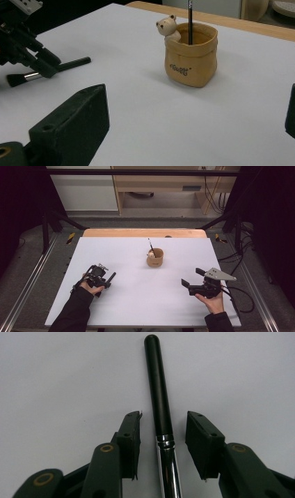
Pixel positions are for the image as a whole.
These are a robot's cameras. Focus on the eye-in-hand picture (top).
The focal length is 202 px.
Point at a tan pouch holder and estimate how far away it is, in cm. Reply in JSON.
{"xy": [189, 56], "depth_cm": 27.9}
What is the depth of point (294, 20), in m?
1.775
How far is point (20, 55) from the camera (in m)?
0.325
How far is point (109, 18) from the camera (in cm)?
58.4
